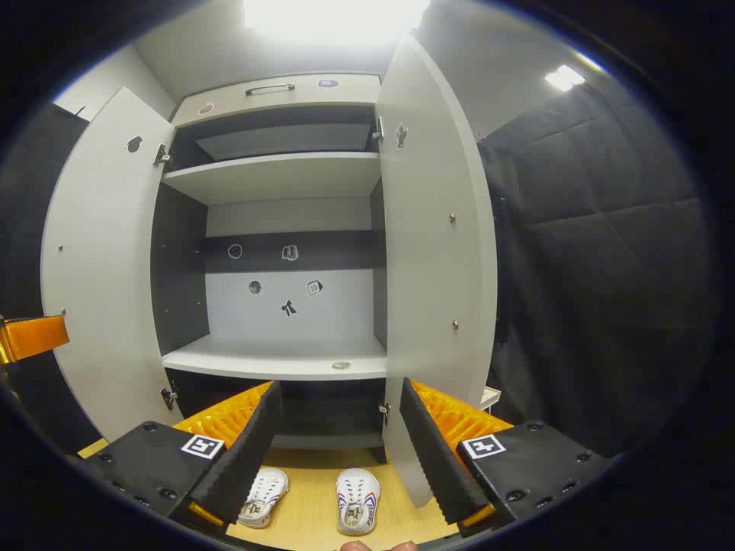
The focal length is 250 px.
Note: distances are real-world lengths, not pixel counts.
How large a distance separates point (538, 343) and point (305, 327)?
89.8 centimetres

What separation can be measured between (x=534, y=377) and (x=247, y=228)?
4.100 ft

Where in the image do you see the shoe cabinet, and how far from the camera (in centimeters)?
[280, 229], 65.5 centimeters

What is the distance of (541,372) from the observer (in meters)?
0.733

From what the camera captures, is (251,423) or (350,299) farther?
(350,299)

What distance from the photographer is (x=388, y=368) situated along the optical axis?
0.389 meters

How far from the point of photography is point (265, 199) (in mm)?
635

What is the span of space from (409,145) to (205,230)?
650 mm

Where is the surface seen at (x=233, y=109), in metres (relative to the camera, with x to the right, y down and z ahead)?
(-0.275, -0.414, 0.351)

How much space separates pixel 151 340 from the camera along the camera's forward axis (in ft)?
1.022

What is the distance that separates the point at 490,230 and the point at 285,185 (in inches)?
20.96

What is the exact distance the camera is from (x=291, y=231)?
65.9 cm

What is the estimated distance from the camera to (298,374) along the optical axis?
1.221 ft

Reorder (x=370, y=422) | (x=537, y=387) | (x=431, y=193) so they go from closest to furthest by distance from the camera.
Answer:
1. (x=431, y=193)
2. (x=370, y=422)
3. (x=537, y=387)

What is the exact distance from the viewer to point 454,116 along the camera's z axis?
0.146m

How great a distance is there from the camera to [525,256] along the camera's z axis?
0.845 m

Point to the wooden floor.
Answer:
[311,520]

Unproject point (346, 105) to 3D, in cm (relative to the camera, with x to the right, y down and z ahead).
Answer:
(-3.3, -41.6, 40.8)

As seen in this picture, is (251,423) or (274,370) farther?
(274,370)
